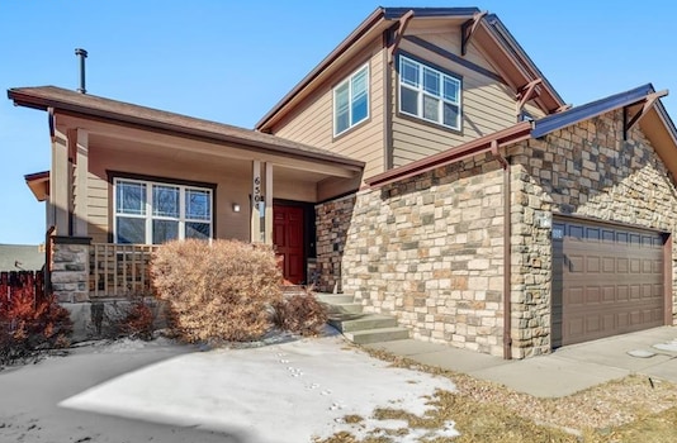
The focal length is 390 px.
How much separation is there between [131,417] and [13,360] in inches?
111

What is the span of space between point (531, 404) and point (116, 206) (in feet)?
28.1

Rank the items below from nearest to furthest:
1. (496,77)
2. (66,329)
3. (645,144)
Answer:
(66,329)
(645,144)
(496,77)

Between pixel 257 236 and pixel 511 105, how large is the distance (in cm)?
877

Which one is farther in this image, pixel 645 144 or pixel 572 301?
pixel 645 144

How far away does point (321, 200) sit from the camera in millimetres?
11299

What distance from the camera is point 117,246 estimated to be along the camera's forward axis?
7.20 m

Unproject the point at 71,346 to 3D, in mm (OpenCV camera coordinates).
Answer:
(-3910, 1825, 5981)

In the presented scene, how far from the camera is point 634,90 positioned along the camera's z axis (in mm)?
7981

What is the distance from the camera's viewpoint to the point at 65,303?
6.42 metres

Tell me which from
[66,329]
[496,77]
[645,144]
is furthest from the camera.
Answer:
[496,77]

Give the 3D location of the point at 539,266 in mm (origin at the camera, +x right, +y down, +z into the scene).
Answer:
(3340, 742, 6449)

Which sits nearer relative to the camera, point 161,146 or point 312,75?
point 161,146

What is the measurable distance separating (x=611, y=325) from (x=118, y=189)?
36.1ft

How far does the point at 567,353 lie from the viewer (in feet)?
21.6

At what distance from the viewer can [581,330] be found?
7.49 meters

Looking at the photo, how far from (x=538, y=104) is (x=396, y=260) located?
8.96 metres

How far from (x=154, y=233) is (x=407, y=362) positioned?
6312 millimetres

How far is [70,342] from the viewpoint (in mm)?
6097

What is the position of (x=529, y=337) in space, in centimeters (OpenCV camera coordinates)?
(307, 186, 628)

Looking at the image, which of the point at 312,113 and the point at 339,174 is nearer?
the point at 339,174

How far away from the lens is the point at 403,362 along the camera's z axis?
233 inches

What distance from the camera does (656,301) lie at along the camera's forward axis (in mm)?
9506
